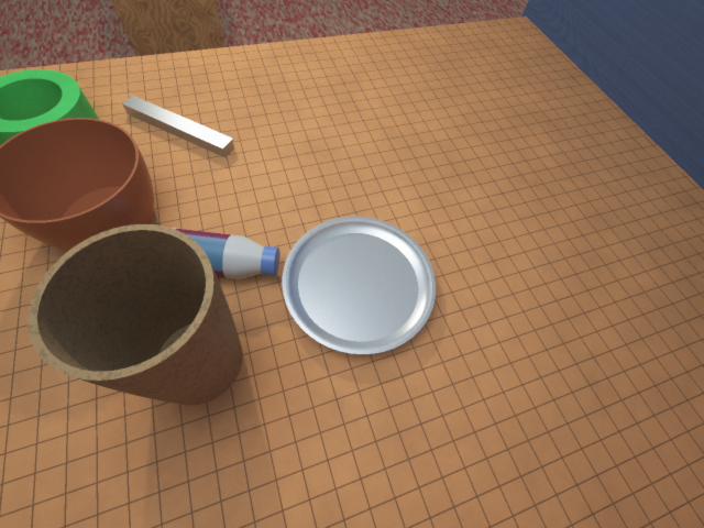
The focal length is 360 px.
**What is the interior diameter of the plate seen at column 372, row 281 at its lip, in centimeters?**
15.4 centimetres

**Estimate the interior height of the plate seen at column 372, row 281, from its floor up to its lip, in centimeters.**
1.1 centimetres

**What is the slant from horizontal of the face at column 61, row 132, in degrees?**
88°

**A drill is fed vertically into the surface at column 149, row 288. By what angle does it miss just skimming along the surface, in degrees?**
4°

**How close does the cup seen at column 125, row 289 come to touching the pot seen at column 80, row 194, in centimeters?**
9.3 centimetres

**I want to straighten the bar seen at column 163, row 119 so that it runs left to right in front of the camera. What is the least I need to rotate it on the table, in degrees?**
26°

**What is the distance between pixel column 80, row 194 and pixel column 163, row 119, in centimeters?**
13.7 centimetres

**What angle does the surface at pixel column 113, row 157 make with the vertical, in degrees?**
13°

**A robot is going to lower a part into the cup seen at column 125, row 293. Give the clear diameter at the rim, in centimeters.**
8.8 centimetres

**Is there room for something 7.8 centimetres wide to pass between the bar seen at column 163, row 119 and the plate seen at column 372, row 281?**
yes

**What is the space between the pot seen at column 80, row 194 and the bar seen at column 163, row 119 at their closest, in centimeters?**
8.5 centimetres

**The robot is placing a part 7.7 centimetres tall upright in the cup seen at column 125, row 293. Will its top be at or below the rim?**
yes

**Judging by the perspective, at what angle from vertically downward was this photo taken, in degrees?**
30°

